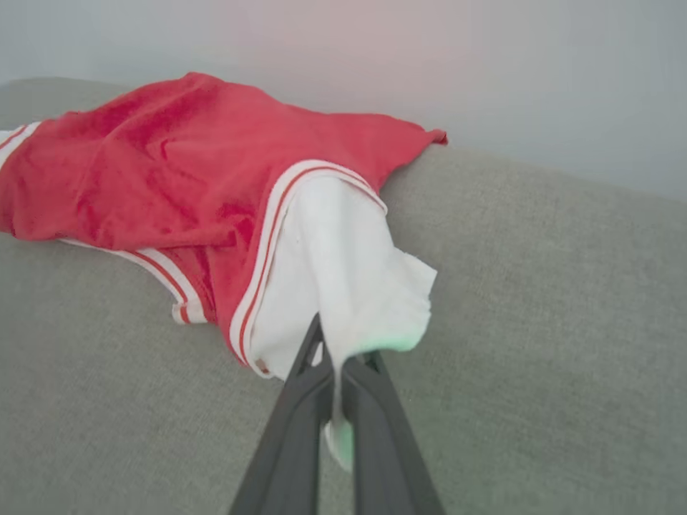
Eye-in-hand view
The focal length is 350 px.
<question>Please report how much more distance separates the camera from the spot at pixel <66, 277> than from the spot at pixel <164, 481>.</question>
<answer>8 centimetres</answer>
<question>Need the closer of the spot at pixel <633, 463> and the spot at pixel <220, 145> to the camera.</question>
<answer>the spot at pixel <633, 463></answer>
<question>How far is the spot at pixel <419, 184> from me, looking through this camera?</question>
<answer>28 centimetres</answer>
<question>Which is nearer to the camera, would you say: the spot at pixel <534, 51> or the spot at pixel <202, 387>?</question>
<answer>the spot at pixel <202, 387></answer>
